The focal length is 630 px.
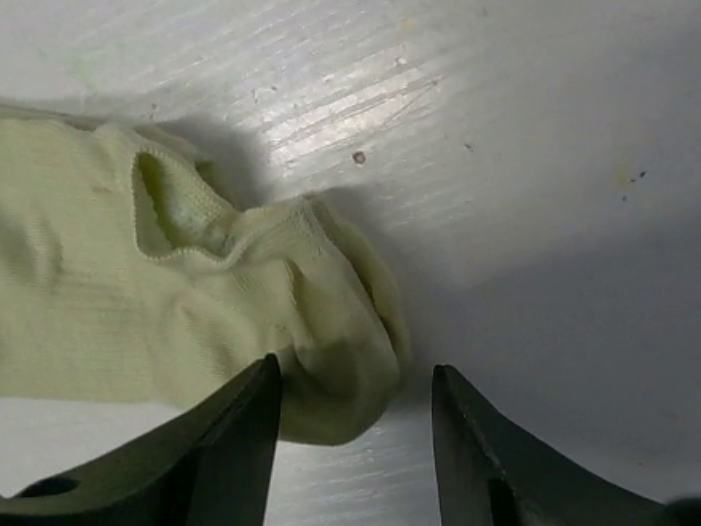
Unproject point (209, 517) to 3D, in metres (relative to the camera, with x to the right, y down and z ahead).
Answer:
(-0.020, 0.037, 0.089)

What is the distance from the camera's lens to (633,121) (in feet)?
0.420

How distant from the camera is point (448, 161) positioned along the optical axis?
140 millimetres

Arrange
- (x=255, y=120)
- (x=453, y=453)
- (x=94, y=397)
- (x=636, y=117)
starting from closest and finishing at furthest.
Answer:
(x=453, y=453) → (x=636, y=117) → (x=255, y=120) → (x=94, y=397)

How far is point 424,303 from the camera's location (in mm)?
148

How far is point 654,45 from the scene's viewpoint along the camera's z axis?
12.4 centimetres

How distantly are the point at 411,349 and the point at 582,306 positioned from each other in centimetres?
4.1

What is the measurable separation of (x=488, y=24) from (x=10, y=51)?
11.8cm

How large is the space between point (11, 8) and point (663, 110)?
0.506 feet

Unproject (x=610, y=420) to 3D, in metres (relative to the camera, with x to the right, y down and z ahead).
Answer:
(0.062, 0.037, 0.142)

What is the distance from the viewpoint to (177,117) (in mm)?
155

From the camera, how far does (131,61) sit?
155 millimetres

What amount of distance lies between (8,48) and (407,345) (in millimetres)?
124

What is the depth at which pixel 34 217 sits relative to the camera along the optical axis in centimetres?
16.1

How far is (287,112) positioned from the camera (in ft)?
0.483

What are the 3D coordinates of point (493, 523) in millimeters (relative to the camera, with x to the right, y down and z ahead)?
(16, 29, 67)

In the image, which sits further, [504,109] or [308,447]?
[308,447]

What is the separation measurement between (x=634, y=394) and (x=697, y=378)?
14 mm

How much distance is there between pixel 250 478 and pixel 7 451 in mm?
121

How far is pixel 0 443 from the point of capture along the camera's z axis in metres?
0.195

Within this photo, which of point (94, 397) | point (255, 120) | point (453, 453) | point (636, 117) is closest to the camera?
point (453, 453)

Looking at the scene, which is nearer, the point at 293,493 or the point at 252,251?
the point at 252,251

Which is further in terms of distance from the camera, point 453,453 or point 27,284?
point 27,284
